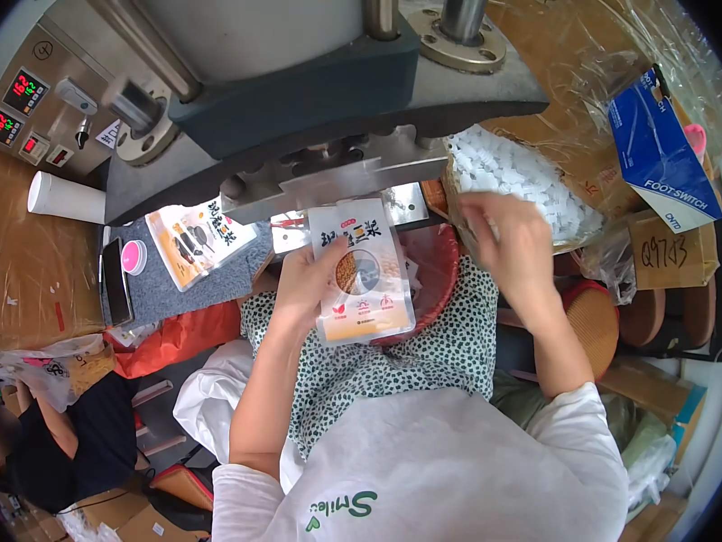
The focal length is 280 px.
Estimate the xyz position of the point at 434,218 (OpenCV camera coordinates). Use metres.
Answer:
(0.100, -0.071, 0.365)

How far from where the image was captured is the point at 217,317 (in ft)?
2.289

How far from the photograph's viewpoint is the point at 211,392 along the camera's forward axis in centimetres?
52.6

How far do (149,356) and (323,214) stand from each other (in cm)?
60.3

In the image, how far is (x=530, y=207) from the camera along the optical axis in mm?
217

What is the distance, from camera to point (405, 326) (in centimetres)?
29.9

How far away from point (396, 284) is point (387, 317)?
37 millimetres

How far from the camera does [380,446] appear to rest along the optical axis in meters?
0.231

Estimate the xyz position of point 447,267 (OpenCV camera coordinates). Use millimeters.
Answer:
(182, -8, 563)

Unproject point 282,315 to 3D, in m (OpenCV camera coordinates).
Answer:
(-0.079, 0.045, 0.271)

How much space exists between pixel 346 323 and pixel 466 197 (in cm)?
17.6

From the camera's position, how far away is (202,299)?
35.9 centimetres

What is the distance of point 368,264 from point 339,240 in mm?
43

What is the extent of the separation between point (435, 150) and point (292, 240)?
0.229 metres

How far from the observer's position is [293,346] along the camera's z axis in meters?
0.285

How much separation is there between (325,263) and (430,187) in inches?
7.39

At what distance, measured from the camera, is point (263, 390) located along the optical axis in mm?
273

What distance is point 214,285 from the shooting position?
36.2 centimetres
